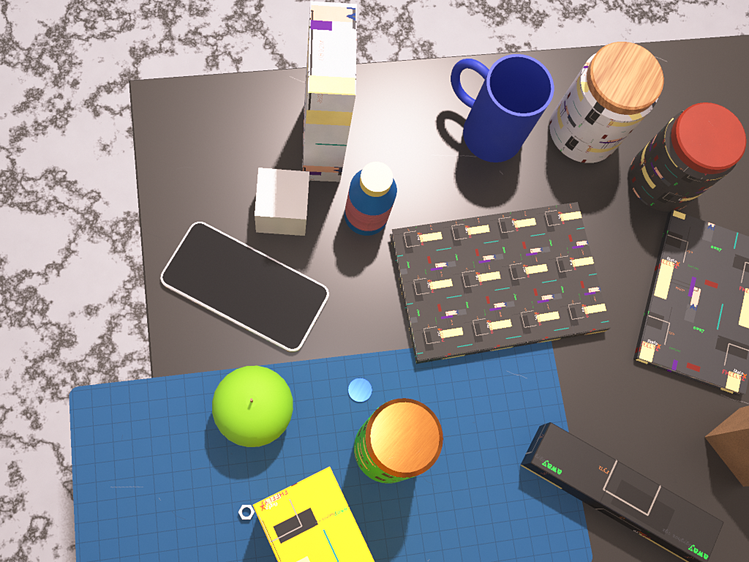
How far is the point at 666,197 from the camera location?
892 millimetres

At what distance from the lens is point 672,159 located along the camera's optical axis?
0.838 m

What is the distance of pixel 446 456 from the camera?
0.832 m

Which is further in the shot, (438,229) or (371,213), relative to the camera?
(438,229)

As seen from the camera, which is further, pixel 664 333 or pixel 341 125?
pixel 664 333

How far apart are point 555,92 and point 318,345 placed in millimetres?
392

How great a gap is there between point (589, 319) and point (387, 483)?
0.264m

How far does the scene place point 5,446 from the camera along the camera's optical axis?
65.25 inches

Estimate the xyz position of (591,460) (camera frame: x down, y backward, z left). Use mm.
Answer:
(170, -808, -206)

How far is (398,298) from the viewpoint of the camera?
871 mm

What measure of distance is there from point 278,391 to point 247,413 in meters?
0.034

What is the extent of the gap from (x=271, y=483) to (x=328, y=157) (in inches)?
12.55

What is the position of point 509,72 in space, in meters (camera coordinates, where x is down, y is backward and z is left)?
(-0.212, -0.864, -0.137)

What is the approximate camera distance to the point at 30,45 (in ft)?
6.196

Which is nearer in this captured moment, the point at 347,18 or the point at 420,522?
the point at 347,18

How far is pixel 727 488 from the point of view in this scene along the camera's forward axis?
85.4 cm

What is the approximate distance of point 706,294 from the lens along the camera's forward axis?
0.896 metres
